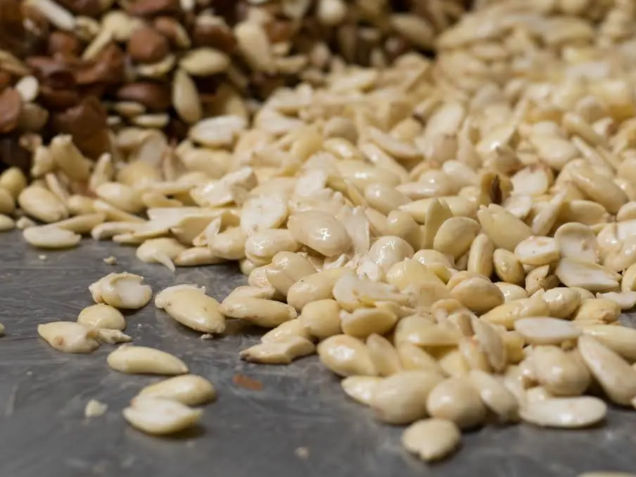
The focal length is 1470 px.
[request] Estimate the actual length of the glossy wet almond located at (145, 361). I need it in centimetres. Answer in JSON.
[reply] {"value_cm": 2.0}
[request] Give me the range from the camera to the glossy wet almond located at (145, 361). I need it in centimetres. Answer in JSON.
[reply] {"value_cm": 36.9}
